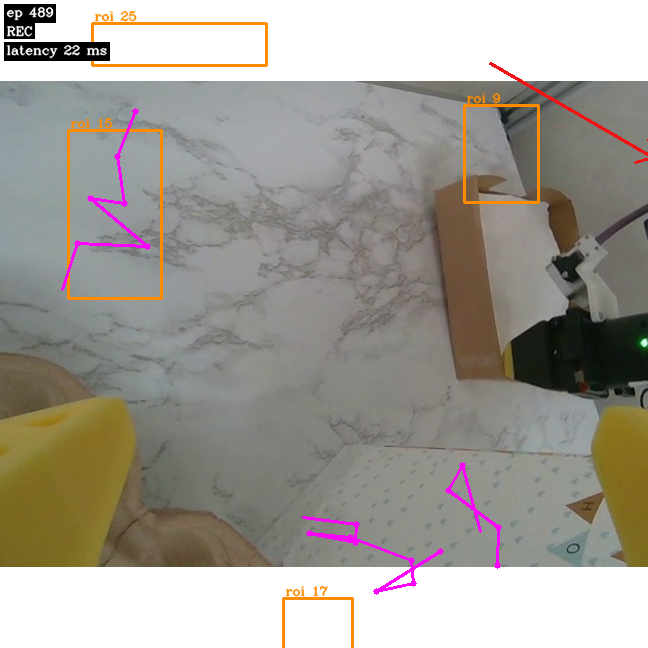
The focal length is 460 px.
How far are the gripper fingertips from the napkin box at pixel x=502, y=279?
around 44.9 cm
